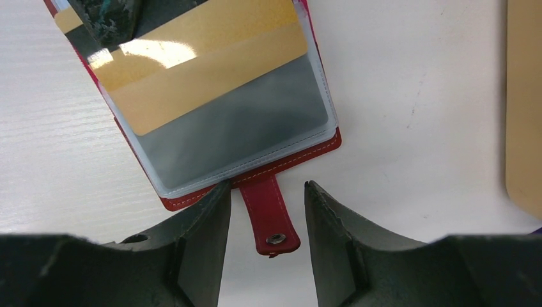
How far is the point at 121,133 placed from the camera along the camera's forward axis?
13.5cm

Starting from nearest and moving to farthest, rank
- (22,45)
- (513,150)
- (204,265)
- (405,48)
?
(204,265) < (22,45) < (405,48) < (513,150)

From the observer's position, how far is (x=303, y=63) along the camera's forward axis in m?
0.120

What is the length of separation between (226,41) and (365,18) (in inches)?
2.86

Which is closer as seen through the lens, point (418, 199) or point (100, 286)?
point (100, 286)

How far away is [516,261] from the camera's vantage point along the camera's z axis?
0.032m

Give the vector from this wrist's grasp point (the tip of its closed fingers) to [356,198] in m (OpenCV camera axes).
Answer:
(0.056, 0.011, 0.022)

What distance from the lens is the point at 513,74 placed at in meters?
0.150

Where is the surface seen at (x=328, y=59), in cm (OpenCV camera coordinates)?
(3.0, -4.8, 14.0)

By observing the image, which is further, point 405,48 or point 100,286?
point 405,48

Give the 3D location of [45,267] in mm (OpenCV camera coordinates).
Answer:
(-26, 13, 32)

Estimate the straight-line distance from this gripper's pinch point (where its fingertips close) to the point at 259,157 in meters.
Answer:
0.024

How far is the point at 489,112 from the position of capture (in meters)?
0.167

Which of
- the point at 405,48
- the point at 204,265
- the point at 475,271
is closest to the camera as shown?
the point at 475,271

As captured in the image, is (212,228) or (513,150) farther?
(513,150)

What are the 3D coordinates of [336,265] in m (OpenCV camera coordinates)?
(0.019, 0.031, 0.076)

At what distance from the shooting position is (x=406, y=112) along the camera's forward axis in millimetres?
158

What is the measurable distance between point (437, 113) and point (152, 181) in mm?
161

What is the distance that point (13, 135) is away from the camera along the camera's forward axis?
128 millimetres

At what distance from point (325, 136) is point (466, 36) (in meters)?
0.098

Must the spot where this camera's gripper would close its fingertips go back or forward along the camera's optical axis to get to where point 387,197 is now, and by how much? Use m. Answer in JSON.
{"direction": "forward", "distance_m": 0.026}

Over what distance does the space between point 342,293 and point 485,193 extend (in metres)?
0.176

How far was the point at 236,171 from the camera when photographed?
5.24 inches

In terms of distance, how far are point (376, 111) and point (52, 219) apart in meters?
0.184

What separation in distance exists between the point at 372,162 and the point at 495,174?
0.305 feet

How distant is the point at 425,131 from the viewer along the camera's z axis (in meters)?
0.164

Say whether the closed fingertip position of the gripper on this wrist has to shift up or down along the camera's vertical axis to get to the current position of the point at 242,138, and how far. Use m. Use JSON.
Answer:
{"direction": "up", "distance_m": 0.024}
